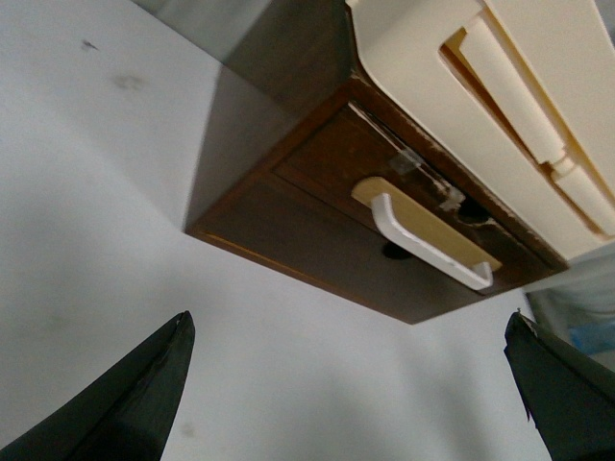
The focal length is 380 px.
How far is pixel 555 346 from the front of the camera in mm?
85

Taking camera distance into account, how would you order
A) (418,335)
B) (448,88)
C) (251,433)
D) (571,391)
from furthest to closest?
(418,335), (251,433), (448,88), (571,391)

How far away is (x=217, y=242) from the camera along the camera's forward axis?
0.360 meters

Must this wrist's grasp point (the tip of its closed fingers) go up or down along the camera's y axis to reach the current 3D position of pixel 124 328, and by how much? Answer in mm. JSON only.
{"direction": "down", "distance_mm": 47}

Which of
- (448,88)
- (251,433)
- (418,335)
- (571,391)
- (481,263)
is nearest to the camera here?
(571,391)

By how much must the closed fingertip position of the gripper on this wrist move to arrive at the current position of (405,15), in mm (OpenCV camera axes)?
(44, -141, 105)

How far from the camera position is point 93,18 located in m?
0.394

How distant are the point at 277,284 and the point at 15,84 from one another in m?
0.284

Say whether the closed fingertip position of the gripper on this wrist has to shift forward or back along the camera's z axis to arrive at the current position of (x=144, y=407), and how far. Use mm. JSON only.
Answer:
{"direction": "back", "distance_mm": 25}

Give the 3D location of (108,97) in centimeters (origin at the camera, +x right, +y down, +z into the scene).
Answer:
(-19.0, -13.2, 36.3)

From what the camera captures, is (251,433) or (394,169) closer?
(394,169)

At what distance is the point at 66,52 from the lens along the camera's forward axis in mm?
355

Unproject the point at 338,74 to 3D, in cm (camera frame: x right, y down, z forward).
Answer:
(1.9, -9.8, 23.1)

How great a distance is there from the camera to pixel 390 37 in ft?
0.696

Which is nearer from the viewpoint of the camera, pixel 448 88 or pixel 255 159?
pixel 448 88

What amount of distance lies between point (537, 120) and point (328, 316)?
10.87 inches

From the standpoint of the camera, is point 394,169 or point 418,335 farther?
point 418,335

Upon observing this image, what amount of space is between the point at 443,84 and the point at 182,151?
0.270m

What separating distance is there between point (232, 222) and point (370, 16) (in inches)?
7.45

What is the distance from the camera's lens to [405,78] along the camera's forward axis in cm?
22.2

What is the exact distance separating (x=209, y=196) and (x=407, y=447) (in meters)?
0.346

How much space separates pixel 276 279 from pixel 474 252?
0.197 m

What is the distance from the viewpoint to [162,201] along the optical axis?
0.352m

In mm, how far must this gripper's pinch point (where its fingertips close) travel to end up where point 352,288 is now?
342

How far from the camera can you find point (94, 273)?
286 mm

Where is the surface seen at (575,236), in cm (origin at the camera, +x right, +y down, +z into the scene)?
(24.8, 0.1, 35.1)

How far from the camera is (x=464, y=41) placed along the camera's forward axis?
205 millimetres
